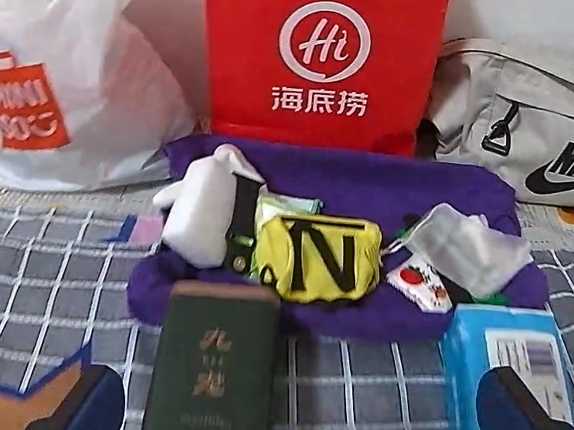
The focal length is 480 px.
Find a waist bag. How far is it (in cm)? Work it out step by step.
Location: (310, 257)
Opposite edges: (253, 256), (380, 260)
Size in pixels = √((380 − 253)² + (260 − 256)²) = 127 px
Real size ≈ 10.8 cm
Depth = focal length × real size / size in pixels = 480 × 10.8 / 127 = 40.8 cm
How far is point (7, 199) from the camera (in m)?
0.45
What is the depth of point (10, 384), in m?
0.32
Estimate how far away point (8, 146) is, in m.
0.40
